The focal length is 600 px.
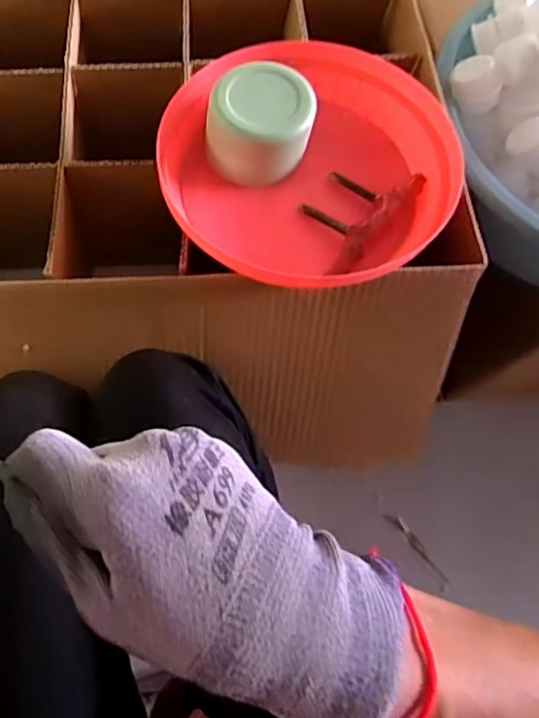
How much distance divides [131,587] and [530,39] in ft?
2.117

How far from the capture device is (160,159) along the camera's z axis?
46.6cm

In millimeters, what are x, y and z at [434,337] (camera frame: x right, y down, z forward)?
(137, -24, 580)

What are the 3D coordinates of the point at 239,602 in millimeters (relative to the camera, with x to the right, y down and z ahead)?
(-12, 73, 194)

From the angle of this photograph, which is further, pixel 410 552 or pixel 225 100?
pixel 410 552

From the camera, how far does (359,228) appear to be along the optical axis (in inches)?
19.42

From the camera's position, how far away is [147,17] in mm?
613

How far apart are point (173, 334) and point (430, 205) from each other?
235 millimetres

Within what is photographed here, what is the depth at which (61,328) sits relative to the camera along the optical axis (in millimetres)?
500

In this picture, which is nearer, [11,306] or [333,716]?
[333,716]

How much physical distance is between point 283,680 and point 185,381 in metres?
0.256

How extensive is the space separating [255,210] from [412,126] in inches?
5.82

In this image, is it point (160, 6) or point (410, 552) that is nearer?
point (160, 6)

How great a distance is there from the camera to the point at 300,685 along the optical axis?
20.1 centimetres

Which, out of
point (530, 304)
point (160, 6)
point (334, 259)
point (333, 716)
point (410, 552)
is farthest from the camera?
point (410, 552)

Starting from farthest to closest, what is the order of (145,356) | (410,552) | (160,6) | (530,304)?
(410,552), (530,304), (160,6), (145,356)

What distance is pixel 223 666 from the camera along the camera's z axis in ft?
0.640

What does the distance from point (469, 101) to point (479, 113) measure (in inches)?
0.74

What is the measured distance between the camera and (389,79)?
20.49 inches

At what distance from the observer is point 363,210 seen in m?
0.509

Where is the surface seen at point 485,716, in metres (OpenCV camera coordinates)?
(0.070, 0.122, 0.245)

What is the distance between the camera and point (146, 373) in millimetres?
430

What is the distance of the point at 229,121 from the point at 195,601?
1.251ft
